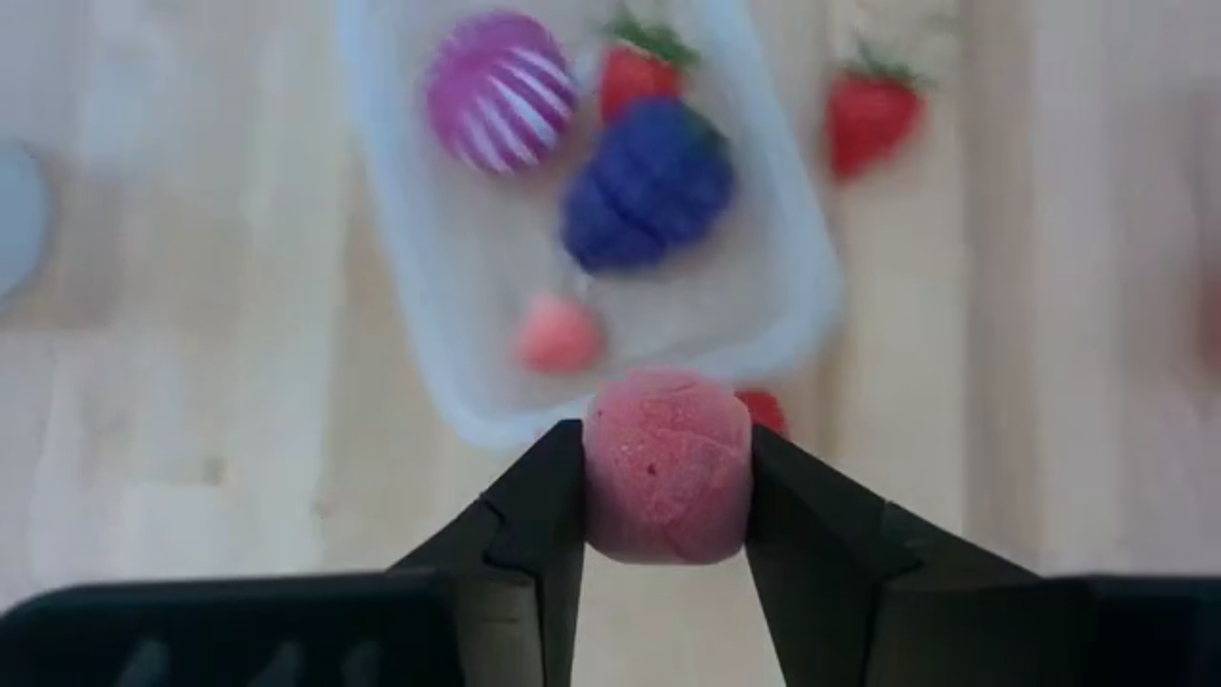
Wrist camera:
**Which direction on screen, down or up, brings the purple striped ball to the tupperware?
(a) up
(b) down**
(b) down

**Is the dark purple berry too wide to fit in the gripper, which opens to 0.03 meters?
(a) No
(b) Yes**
(b) Yes

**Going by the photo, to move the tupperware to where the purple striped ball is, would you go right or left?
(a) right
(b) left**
(b) left

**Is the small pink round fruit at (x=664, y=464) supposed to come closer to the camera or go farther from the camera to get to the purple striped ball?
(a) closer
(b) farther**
(b) farther

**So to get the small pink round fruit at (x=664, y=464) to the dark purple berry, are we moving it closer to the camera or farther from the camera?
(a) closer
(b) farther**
(b) farther

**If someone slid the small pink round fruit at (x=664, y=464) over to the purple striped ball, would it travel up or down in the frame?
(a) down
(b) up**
(b) up

